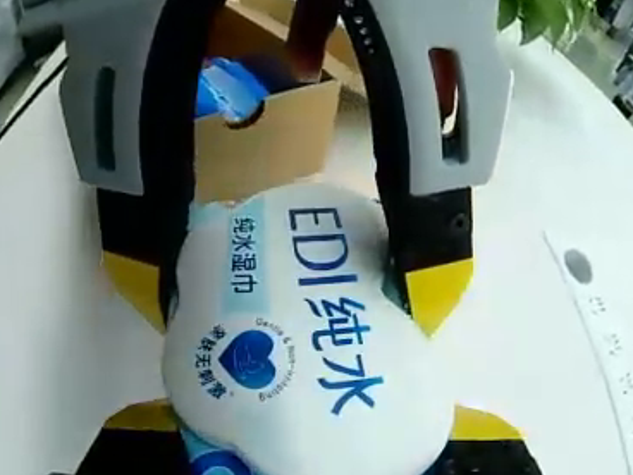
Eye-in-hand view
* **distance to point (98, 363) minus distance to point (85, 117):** 10.9cm
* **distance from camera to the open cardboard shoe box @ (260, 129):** 22.2cm
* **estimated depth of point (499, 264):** 27.8cm
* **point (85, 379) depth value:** 17.4cm
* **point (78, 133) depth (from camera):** 7.6cm
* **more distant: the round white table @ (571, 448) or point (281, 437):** The round white table @ (571, 448)
